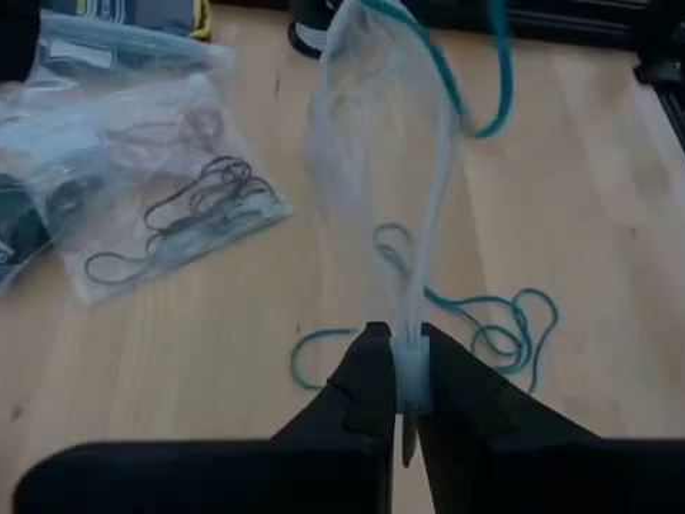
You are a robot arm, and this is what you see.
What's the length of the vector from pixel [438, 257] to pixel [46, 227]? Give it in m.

~0.281m.

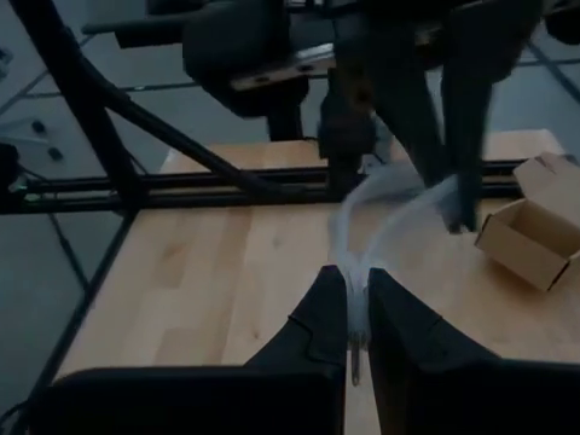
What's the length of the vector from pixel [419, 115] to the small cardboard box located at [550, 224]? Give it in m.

~0.480m.

